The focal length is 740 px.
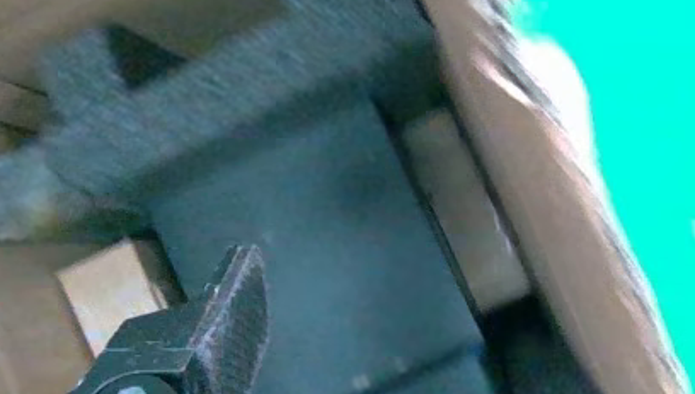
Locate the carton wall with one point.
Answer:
(549, 202)

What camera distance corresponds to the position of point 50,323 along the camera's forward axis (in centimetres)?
44.9

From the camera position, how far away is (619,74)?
0.434 m

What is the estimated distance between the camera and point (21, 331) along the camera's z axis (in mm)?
429

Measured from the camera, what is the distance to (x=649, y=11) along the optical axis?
43.1 cm

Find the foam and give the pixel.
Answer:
[242, 84]

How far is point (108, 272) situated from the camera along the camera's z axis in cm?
45.7

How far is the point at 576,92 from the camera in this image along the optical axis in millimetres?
438

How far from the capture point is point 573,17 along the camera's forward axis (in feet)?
1.446

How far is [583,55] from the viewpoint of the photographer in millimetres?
439
